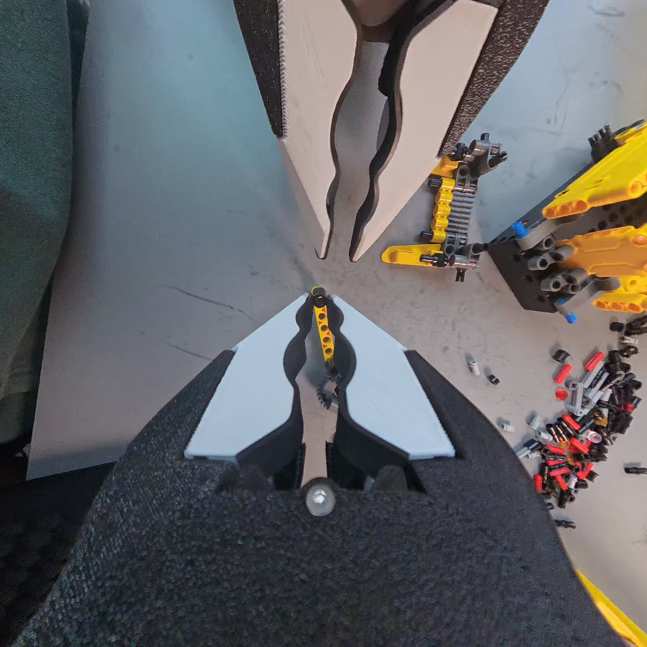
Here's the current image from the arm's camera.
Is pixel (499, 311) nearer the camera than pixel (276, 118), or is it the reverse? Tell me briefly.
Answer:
I'd say pixel (276, 118).
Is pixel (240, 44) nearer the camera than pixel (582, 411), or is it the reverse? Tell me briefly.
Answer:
I'd say pixel (240, 44).
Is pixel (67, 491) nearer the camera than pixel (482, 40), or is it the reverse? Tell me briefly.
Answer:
I'd say pixel (482, 40).
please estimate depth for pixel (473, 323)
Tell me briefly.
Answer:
0.195 metres, roughly.
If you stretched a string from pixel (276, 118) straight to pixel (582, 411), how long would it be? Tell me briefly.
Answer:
Best guess: 0.276 metres.
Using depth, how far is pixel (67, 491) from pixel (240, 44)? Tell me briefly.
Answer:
I get 0.289 metres.
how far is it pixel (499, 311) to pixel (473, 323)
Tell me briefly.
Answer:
It comes to 0.021 metres.
